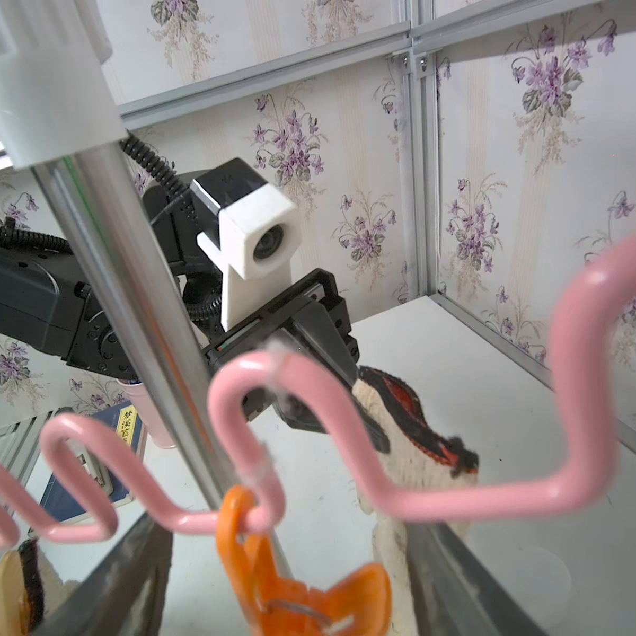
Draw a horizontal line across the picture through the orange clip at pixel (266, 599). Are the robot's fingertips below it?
no
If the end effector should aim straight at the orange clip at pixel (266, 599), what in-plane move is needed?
left: 0.4 cm, then down: 0.6 cm
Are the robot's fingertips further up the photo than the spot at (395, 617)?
yes
